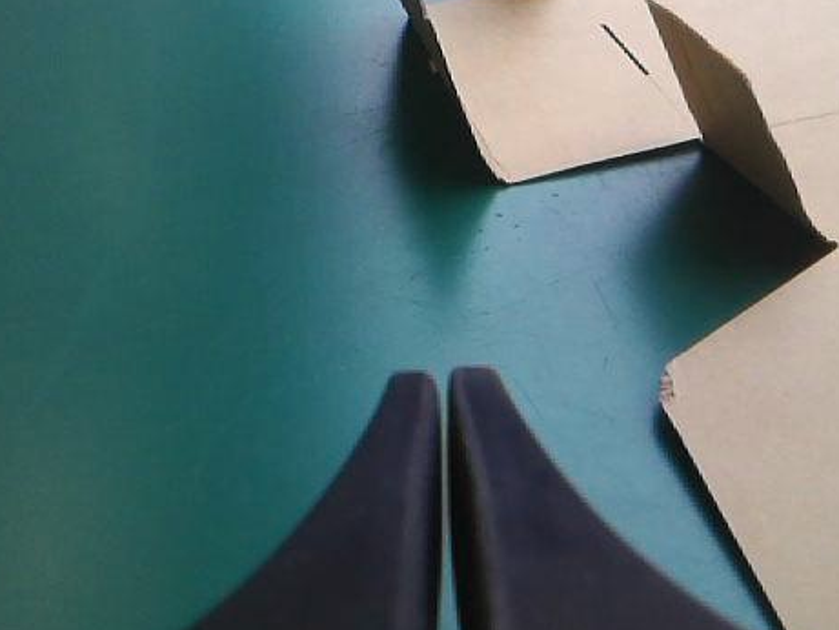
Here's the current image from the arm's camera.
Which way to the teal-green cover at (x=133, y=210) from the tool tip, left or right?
Left

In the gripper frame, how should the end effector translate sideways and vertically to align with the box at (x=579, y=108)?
Right: 76 millimeters and down: 48 millimeters

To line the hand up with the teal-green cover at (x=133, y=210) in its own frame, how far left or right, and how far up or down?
Left: 138 millimeters and down: 81 millimeters

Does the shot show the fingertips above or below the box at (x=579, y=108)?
Below

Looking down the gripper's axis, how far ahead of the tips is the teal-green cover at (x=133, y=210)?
Approx. 288 millimeters

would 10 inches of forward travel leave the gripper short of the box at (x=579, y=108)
Yes

